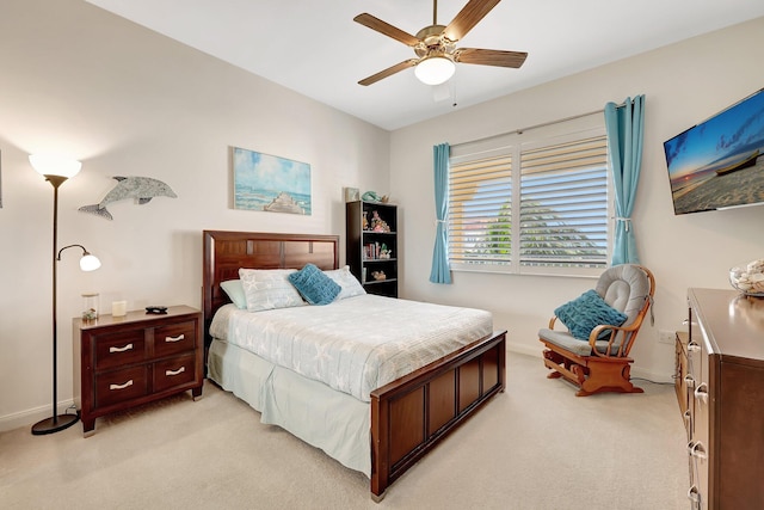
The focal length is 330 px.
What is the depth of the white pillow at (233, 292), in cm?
320.3
